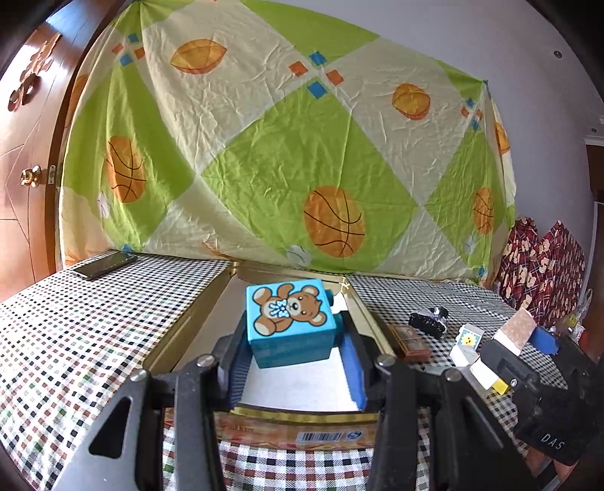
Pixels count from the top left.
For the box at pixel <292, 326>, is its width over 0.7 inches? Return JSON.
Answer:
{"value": true}
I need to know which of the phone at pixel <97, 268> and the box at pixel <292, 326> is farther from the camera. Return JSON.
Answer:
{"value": "phone"}
